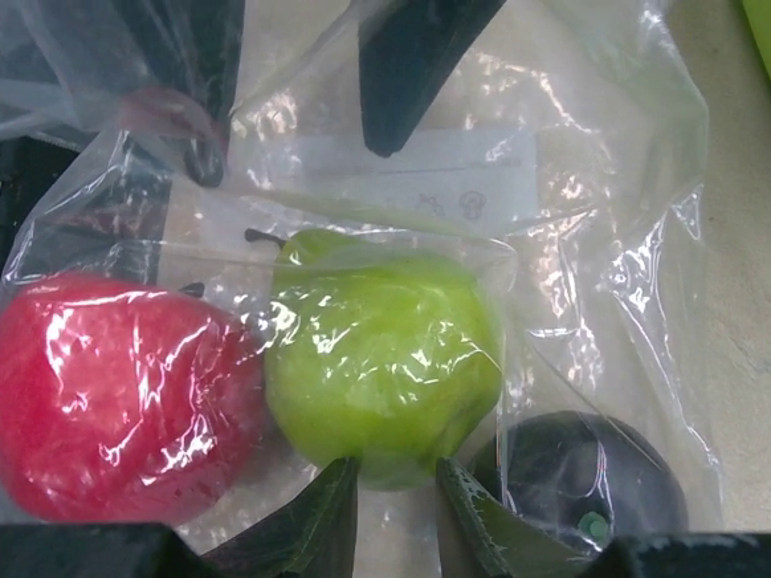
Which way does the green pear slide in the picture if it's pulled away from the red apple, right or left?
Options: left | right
right
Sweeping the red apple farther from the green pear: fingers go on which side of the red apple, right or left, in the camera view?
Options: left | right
right
